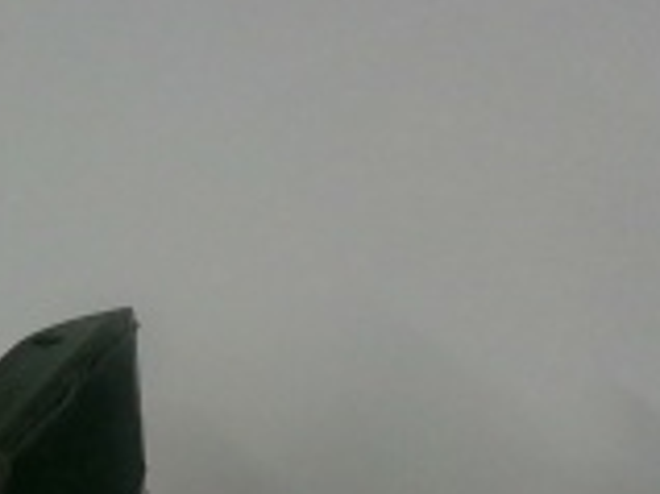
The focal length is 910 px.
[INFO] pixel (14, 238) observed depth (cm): 18.0
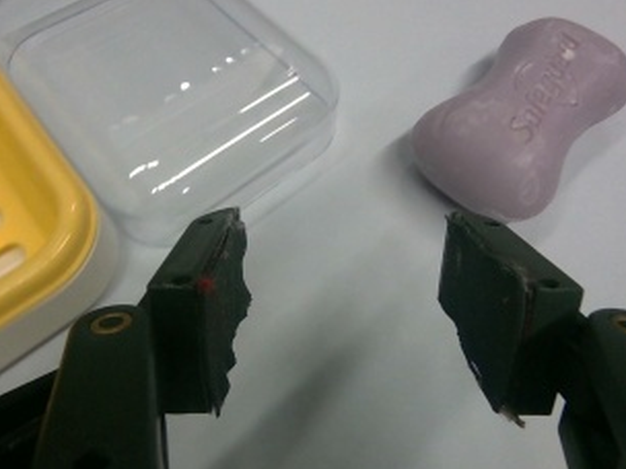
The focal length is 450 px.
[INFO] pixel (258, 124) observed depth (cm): 17.8
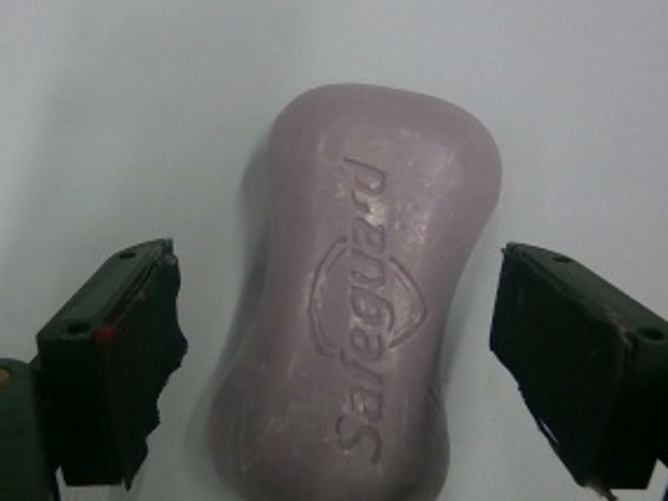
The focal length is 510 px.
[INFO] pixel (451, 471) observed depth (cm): 12.6
